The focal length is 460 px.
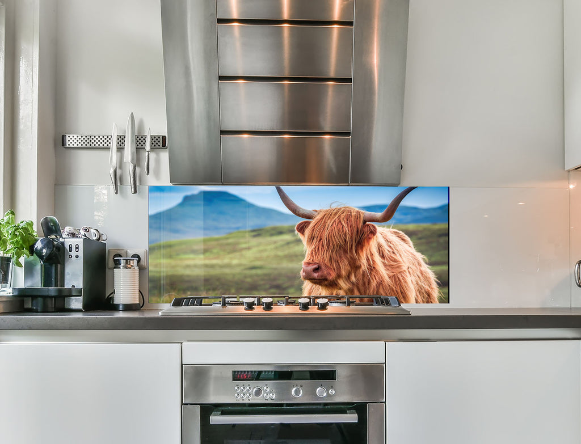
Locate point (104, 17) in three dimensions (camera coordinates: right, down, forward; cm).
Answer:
(-85, -93, 211)

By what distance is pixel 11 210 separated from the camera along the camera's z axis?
172 cm

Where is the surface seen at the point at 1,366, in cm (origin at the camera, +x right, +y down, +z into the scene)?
(-92, 46, 148)

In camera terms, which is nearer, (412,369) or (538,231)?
(412,369)

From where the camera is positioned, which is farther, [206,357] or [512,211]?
[512,211]

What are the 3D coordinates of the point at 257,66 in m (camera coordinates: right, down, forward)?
(-0.13, -0.64, 1.90)

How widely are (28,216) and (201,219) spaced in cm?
71

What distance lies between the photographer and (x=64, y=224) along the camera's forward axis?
208 cm

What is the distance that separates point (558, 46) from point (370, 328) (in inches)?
65.4

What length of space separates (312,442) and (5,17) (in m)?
2.07

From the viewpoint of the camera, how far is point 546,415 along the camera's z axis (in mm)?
1528

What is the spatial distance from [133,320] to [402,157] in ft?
4.45

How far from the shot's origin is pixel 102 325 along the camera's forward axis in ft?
4.87

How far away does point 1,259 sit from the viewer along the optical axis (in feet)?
5.76

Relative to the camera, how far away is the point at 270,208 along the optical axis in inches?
83.2

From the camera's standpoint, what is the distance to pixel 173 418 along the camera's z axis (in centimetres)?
148

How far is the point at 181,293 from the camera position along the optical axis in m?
2.07

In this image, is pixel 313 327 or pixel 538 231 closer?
pixel 313 327

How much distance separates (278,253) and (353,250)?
338 millimetres

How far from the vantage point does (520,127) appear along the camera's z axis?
7.04 feet

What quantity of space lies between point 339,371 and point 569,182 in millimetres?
1475
